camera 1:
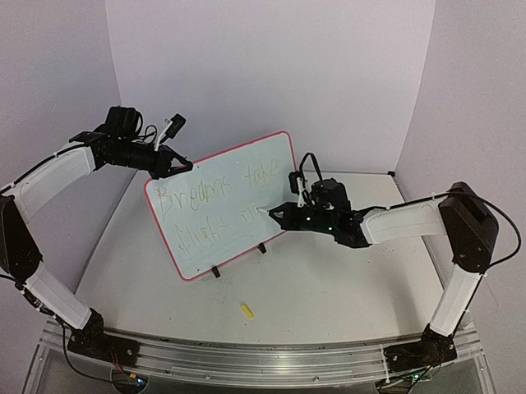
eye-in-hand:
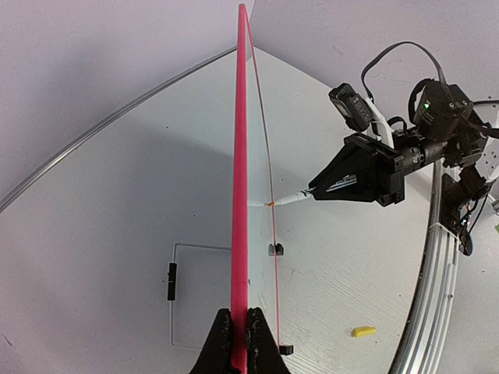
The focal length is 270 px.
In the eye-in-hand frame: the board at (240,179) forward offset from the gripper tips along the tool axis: 1.4 inches.
